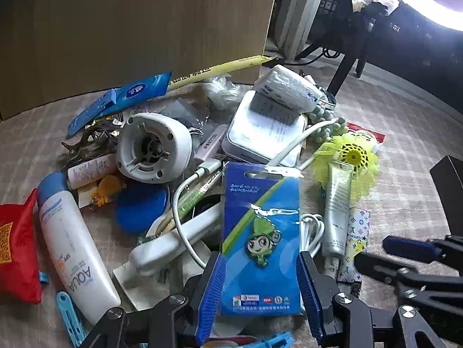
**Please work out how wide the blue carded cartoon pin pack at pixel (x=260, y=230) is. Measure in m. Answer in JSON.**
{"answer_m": 0.054}

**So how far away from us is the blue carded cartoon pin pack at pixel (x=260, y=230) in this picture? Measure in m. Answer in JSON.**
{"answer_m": 0.147}

